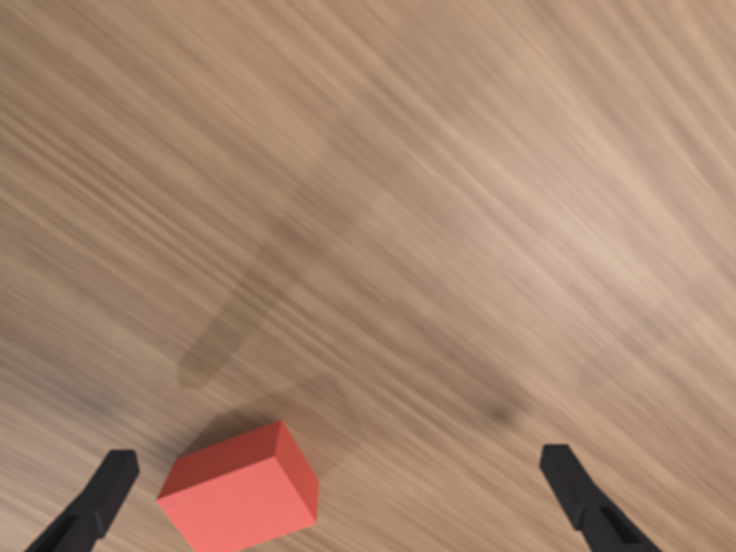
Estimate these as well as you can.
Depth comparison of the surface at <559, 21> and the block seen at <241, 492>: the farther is the block seen at <241, 492>.
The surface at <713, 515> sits 15.1 centimetres from the camera.
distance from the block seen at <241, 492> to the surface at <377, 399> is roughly 4.4 centimetres
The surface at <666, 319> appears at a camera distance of 12.3 centimetres.
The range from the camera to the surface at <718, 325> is 12.5 centimetres.
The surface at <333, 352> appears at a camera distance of 12.1 centimetres.
